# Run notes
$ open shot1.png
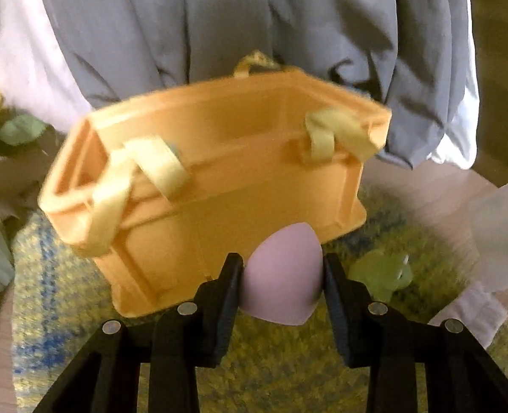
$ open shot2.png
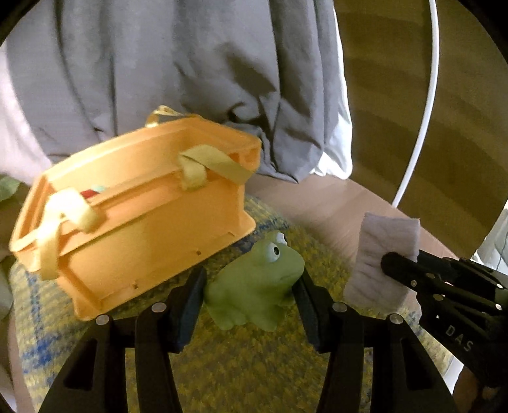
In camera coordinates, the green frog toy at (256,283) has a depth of 9.0 cm.
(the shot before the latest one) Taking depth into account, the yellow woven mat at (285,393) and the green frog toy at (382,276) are 12.7 cm apart.
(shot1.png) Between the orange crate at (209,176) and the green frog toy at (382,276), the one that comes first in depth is the orange crate.
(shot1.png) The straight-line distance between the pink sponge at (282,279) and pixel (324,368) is 12.8 cm.
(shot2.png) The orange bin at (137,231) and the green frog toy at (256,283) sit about 14.2 cm from each other.
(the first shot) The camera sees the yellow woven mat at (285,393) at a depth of 16.3 cm.
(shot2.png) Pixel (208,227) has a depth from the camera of 24.6 cm.
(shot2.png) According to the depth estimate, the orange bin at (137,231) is 17.2 cm from the camera.
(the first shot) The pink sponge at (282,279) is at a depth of 10.7 cm.
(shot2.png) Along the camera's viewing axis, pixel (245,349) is 16.7 cm out.
